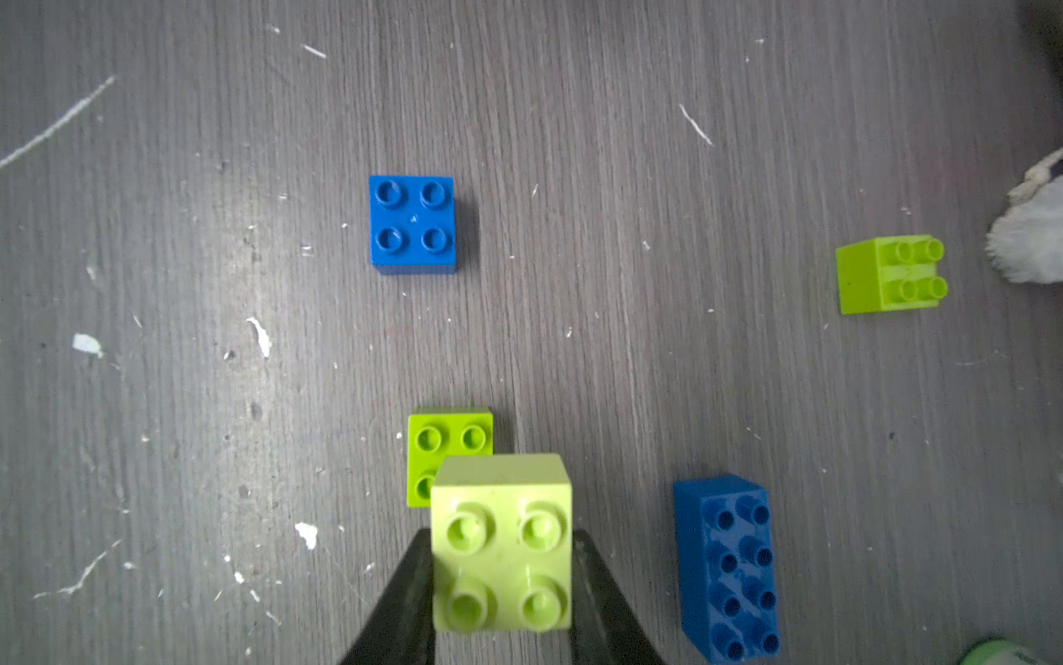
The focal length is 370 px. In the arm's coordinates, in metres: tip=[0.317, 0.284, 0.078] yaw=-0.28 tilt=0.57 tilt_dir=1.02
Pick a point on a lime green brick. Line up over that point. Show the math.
Lime green brick: pixel (437, 444)
Going straight down, the gripper lands at: (516, 547)
Gap right in the image ≈ -0.022 m
Gap up in the image ≈ 0.016 m
Image right, in the arm's axes = (cos(yaw), sin(yaw)) = (cos(-0.28), sin(-0.28)) = (0.961, -0.276)
Image up, in the arm's axes = (-sin(yaw), cos(yaw)) = (0.276, 0.961)
Move = gap right × image right + gap up × image up = -0.022 × (0.961, -0.276) + 0.016 × (0.276, 0.961) = (-0.017, 0.021) m
New position = tip + move = (0.317, 0.284) + (-0.017, 0.021) = (0.300, 0.305) m
Distance to move = √((-0.017)² + 0.021²) = 0.027 m
Lined up already (within 0.02 m)? 0.027 ≥ 0.02, so no
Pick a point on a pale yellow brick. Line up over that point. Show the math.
Pale yellow brick: pixel (501, 541)
Going straight down, the gripper lands at: (516, 547)
Gap right in the image ≈ -0.006 m
Gap up in the image ≈ 0.008 m
Image right, in the arm's axes = (cos(yaw), sin(yaw)) = (cos(-0.28), sin(-0.28)) = (0.961, -0.276)
Image up, in the arm's axes = (-sin(yaw), cos(yaw)) = (0.276, 0.961)
Move = gap right × image right + gap up × image up = -0.006 × (0.961, -0.276) + 0.008 × (0.276, 0.961) = (-0.004, 0.009) m
New position = tip + move = (0.317, 0.284) + (-0.004, 0.009) = (0.313, 0.293) m
Distance to move = √((-0.004)² + 0.009²) = 0.010 m
Lined up already (within 0.02 m)? 0.010 < 0.02, so yes
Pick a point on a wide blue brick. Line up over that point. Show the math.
Wide blue brick: pixel (728, 566)
Going straight down, the gripper lands at: (516, 547)
Gap right in the image ≈ 0.094 m
Gap up in the image ≈ -0.031 m
Image right, in the arm's axes = (cos(yaw), sin(yaw)) = (cos(-0.28), sin(-0.28)) = (0.961, -0.276)
Image up, in the arm's axes = (-sin(yaw), cos(yaw)) = (0.276, 0.961)
Move = gap right × image right + gap up × image up = 0.094 × (0.961, -0.276) + (-0.031) × (0.276, 0.961) = (0.082, -0.056) m
New position = tip + move = (0.317, 0.284) + (0.082, -0.056) = (0.399, 0.228) m
Distance to move = √(0.082² + (-0.056)²) = 0.099 m
Lined up already (within 0.02 m)? 0.099 ≥ 0.02, so no
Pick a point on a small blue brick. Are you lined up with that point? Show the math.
Small blue brick: pixel (413, 224)
Going straight down, the gripper lands at: (516, 547)
Gap right in the image ≈ -0.033 m
Gap up in the image ≈ 0.093 m
Image right, in the arm's axes = (cos(yaw), sin(yaw)) = (cos(-0.28), sin(-0.28)) = (0.961, -0.276)
Image up, in the arm's axes = (-sin(yaw), cos(yaw)) = (0.276, 0.961)
Move = gap right × image right + gap up × image up = -0.033 × (0.961, -0.276) + 0.093 × (0.276, 0.961) = (-0.006, 0.098) m
New position = tip + move = (0.317, 0.284) + (-0.006, 0.098) = (0.311, 0.382) m
Distance to move = √((-0.006)² + 0.098²) = 0.098 m
Lined up (within 0.02 m)? 0.098 ≥ 0.02, so no
